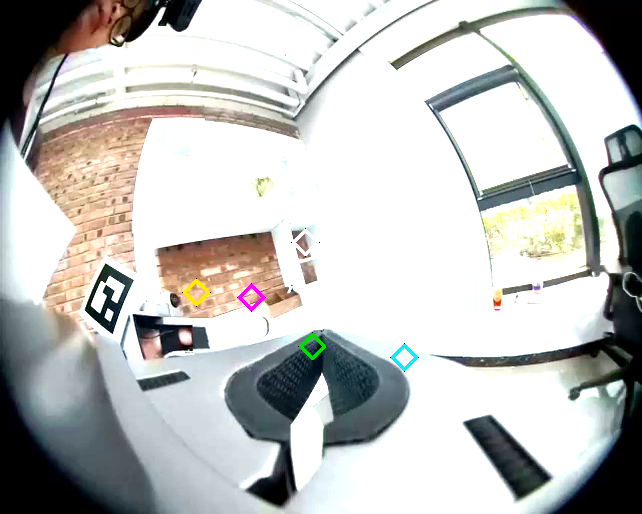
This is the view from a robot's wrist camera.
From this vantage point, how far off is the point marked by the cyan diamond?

6.3 cm

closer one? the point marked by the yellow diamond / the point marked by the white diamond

the point marked by the yellow diamond

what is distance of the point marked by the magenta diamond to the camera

90.4 cm

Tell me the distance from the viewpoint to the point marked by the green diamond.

9.3 cm

